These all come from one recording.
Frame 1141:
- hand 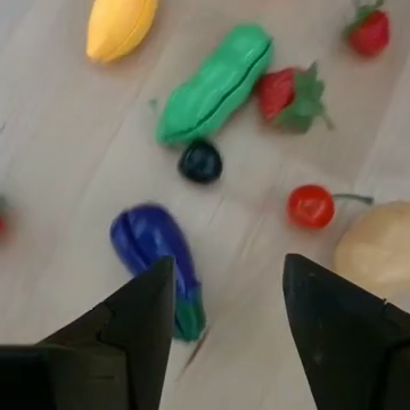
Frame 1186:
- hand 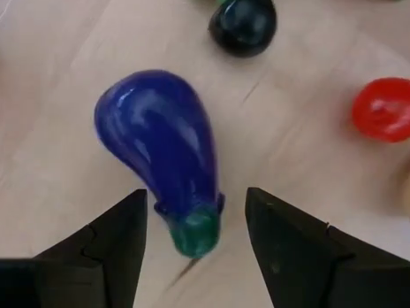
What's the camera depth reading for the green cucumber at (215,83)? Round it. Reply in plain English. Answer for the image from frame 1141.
I'd estimate 20 centimeters.

